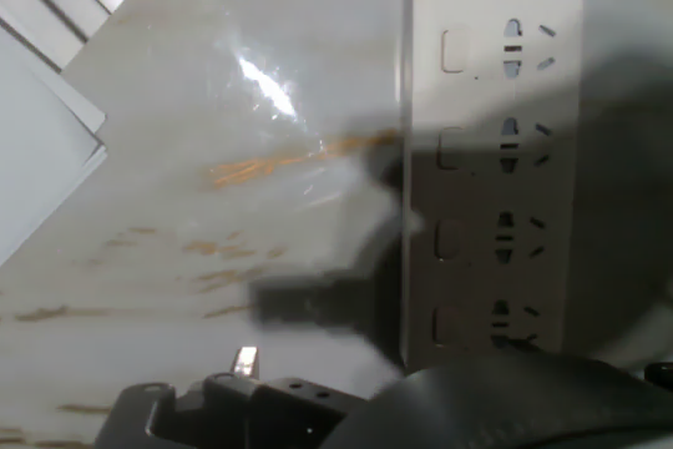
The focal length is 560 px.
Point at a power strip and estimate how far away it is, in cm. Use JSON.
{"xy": [496, 48], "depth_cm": 24.9}
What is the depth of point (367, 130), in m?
0.29
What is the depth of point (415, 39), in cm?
25.2
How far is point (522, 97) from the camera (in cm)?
25.1
